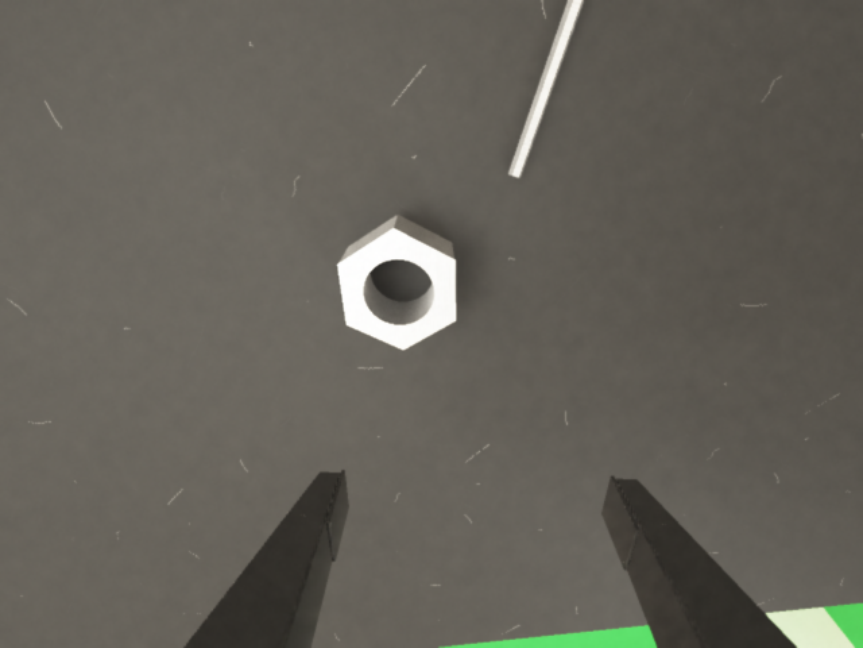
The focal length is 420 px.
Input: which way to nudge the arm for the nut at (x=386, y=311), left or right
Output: Left.
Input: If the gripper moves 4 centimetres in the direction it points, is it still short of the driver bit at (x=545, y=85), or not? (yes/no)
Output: Yes.
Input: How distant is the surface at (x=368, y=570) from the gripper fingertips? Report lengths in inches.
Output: Around 6.5 inches.
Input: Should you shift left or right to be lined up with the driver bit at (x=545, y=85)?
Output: Right.
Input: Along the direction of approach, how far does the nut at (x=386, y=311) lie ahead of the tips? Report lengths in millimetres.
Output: Around 54 millimetres.
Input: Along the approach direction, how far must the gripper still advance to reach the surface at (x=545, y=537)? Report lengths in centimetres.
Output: Around 7.3 centimetres.
